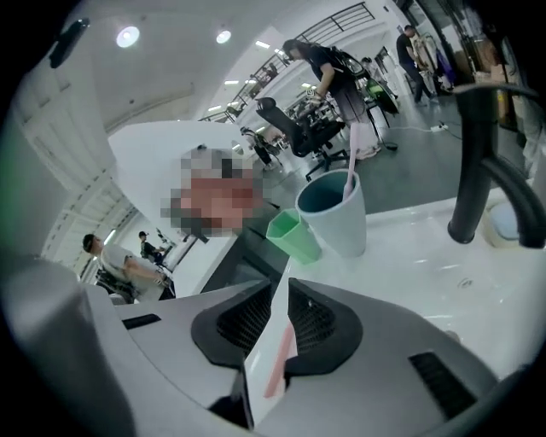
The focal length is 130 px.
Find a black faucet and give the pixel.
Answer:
(470, 171)

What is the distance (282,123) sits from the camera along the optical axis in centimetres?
116.3

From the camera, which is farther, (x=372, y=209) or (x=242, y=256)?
(x=372, y=209)

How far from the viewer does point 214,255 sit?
0.53 m

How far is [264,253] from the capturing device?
1.16m

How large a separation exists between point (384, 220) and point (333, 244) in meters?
0.11

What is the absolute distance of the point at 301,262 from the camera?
0.23 meters

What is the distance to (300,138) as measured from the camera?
1233mm

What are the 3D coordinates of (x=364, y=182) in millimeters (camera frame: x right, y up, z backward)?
(734, 310, -981)

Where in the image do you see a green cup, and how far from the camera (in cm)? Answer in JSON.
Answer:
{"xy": [293, 236], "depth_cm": 18.9}

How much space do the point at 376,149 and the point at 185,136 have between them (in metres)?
4.15

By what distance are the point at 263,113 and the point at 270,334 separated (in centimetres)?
159.2

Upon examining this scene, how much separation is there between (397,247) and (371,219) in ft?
0.23

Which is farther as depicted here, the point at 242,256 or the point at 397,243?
the point at 242,256

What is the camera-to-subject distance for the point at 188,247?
1.26 metres

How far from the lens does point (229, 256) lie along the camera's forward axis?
0.55m

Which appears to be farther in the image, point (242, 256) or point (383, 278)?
point (242, 256)

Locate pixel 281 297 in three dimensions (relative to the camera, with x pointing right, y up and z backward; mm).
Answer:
(4, -147, -216)

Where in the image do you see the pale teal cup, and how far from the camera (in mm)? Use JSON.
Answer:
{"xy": [336, 224], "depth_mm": 134}

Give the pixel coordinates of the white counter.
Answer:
(426, 291)

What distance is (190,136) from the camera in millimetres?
2751

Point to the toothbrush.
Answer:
[352,161]
